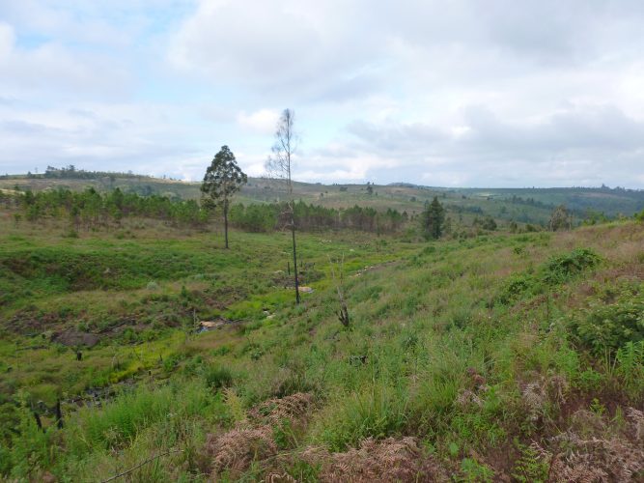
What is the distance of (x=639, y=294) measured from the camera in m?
5.07

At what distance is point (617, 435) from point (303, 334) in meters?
11.2

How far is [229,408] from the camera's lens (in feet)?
16.1

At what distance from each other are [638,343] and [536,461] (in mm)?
2252

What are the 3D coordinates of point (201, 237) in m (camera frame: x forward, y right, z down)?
(53.28, -19.06, -0.69)

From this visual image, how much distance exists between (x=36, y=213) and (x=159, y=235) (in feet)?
55.4

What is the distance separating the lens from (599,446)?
266 centimetres

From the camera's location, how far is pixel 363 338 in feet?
28.8

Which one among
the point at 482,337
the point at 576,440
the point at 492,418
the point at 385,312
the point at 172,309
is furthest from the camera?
the point at 172,309

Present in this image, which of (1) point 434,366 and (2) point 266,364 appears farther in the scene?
(2) point 266,364

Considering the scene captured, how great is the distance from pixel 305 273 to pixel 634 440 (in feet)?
104

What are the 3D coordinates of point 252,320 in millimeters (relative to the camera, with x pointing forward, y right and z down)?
(20562, -4237, 4796)

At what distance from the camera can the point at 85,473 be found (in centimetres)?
345

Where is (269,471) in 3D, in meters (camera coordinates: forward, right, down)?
(3.17, -0.49, 2.16)

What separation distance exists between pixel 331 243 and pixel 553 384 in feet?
195

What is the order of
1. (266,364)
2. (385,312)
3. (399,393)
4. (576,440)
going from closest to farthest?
1. (576,440)
2. (399,393)
3. (266,364)
4. (385,312)

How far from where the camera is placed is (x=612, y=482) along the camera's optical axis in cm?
243

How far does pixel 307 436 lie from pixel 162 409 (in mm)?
2857

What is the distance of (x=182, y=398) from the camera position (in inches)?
226

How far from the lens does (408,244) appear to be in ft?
203

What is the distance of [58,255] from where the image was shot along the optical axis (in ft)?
95.8

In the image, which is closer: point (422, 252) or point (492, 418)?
point (492, 418)

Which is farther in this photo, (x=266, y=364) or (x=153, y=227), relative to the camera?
(x=153, y=227)
